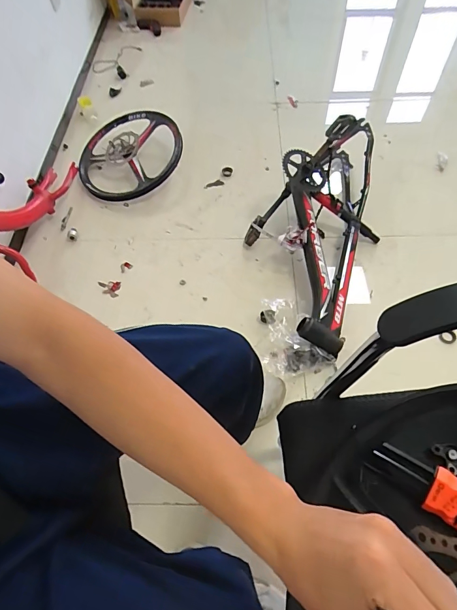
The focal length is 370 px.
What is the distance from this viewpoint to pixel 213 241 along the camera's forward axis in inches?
49.87

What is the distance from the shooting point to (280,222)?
1.386 meters

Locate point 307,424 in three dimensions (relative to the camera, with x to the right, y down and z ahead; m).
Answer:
(0.119, 0.180, 0.560)

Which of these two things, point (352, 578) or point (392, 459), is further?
point (392, 459)

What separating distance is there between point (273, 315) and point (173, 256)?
0.403 m

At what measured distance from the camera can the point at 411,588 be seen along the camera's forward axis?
20.5 centimetres

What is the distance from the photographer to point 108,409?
11.50 inches

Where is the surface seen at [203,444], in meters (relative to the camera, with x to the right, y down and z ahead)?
(-0.019, 0.106, 0.282)

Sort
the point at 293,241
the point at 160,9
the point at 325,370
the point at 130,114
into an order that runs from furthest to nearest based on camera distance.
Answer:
the point at 160,9, the point at 130,114, the point at 293,241, the point at 325,370

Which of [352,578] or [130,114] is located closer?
[352,578]

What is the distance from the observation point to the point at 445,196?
143.2 cm

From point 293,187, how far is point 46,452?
3.430 ft

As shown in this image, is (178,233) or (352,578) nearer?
(352,578)

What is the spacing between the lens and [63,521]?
1.278 feet

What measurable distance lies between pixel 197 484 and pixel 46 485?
20.3cm

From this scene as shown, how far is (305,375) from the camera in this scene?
101.3 cm

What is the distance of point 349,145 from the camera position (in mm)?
1415

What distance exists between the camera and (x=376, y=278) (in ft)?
3.972

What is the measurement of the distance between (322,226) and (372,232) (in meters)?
0.181

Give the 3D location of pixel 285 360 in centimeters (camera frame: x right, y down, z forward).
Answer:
(15.8, 15.4, 102.8)

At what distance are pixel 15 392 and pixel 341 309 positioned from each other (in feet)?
2.846

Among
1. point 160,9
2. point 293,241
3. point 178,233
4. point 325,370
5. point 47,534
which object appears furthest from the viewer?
point 160,9

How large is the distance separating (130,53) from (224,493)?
86.21 inches
